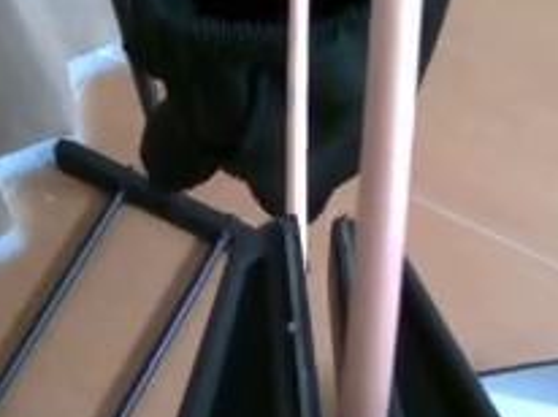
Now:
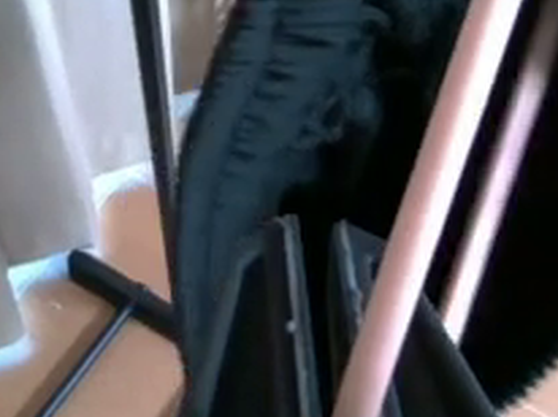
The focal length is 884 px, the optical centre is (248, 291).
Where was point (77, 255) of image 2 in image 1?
[63, 145]
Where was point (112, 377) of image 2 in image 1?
[111, 264]
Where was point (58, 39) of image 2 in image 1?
out of view
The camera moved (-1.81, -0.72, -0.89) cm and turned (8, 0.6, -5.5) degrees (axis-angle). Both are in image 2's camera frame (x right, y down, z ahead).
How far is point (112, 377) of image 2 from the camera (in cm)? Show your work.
In image 1: (111, 264)
Lens distortion: small
Corrected for the turn = (111, 264) rotated by (-8, -0.6, 5.5) degrees = (98, 374)
Shift in x = 98 - 112 = -14 px
Pixels from centre = 98 - 248 = -150 px
Depth = (focal length × move right - pixels from centre × move ahead) / shift = (884 × (-1.81) - (-150) × (-0.89)) / (-14) = (-1600.04 - 133.5) / (-14) = -1733.54 / (-14) = 123.8 cm
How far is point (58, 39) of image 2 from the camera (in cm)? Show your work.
In image 1: out of view, so can't triangulate
Depth ≈ 100.1 cm
